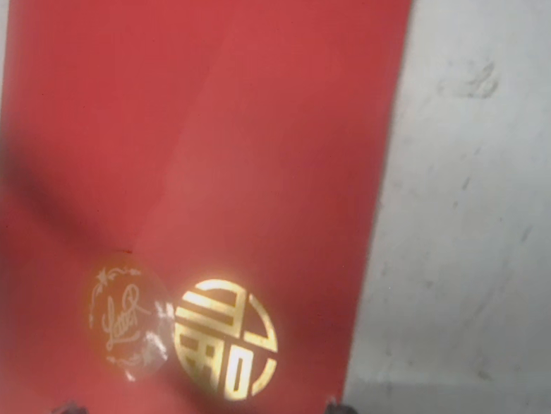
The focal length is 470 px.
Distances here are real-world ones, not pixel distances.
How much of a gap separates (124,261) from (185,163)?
0.030m

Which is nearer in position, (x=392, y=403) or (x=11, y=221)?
(x=392, y=403)

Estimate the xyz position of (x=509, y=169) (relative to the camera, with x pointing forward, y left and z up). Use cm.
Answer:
(9.0, -3.8, 0.7)

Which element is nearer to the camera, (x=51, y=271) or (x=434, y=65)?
(x=434, y=65)

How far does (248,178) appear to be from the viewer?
10.5 cm

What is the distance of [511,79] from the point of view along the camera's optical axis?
8.8 cm

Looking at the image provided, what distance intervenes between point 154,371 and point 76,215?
0.043 m

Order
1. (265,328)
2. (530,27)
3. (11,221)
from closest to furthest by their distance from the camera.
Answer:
(530,27) → (265,328) → (11,221)

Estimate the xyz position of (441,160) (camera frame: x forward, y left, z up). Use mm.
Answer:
(93, -28, 8)

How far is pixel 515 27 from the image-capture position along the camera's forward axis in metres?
0.087

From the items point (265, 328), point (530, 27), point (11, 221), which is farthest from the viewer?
point (11, 221)

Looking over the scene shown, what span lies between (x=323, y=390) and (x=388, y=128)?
0.051m

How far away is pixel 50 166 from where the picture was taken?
12.3 cm

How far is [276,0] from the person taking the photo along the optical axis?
9.9 cm

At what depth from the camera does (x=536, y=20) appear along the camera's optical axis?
86 mm

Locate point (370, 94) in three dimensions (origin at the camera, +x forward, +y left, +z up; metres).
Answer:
(0.095, -0.017, 0.021)

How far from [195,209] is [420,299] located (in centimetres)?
4.8

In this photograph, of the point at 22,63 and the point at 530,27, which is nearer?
the point at 530,27

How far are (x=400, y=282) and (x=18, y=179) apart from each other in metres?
0.104

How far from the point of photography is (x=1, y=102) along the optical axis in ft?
0.416

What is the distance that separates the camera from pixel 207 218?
10.9cm

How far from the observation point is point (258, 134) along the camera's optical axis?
0.103m
